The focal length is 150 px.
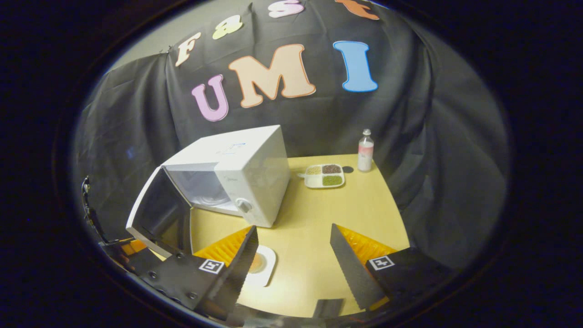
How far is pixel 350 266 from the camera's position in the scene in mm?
78

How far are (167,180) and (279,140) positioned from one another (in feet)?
1.614

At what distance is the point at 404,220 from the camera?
70.2 centimetres

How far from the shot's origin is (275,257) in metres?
0.309

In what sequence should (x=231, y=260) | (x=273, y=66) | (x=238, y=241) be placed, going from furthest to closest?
(x=273, y=66)
(x=238, y=241)
(x=231, y=260)

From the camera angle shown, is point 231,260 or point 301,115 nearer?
point 231,260

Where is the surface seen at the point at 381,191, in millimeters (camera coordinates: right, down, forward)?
(316, 92, 431)

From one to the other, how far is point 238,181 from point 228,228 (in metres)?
0.261

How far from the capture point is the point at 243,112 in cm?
65.5

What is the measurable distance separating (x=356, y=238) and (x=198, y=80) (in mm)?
973

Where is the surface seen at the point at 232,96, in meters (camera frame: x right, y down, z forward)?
(-0.299, -0.409, 0.605)

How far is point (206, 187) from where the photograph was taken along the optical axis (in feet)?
1.842

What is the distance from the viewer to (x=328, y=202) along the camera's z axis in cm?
45.5

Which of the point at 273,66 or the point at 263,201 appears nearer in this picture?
the point at 263,201

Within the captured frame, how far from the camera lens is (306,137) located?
26.95 inches

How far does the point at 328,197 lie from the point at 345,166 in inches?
8.21

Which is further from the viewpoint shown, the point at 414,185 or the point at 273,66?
the point at 414,185

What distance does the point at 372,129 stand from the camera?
585 mm

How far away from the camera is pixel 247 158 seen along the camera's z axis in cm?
30.7

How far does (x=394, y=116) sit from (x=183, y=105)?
1202 millimetres

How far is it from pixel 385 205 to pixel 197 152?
0.647 m

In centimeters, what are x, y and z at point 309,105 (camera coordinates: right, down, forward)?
(7.7, -31.5, 58.3)

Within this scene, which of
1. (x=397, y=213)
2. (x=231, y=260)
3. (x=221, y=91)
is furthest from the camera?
(x=221, y=91)
